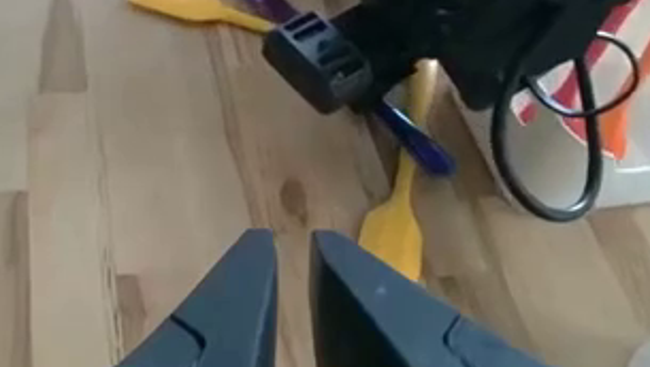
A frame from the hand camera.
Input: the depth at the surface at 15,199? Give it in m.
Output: It's 0.368 m away.
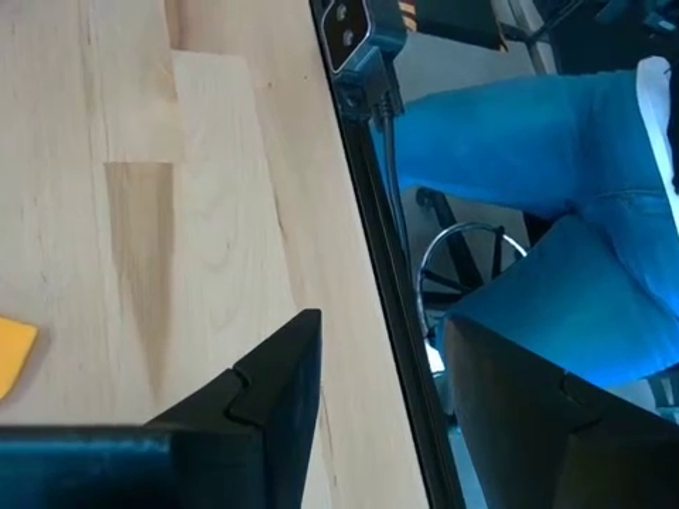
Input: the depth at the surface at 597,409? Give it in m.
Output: It's 0.062 m away.
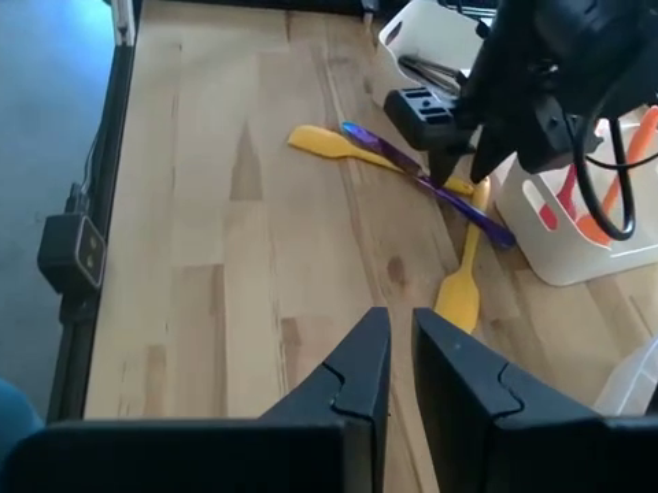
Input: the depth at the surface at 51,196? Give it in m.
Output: It's 1.375 m away.
